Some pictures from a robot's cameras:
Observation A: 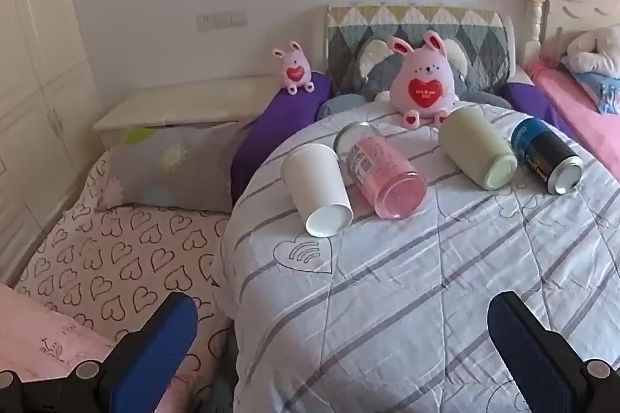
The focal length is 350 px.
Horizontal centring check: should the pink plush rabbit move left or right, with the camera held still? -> left
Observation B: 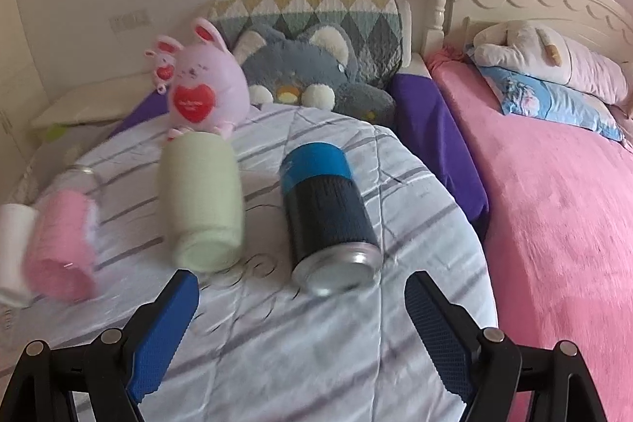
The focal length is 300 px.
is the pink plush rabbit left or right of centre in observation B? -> left
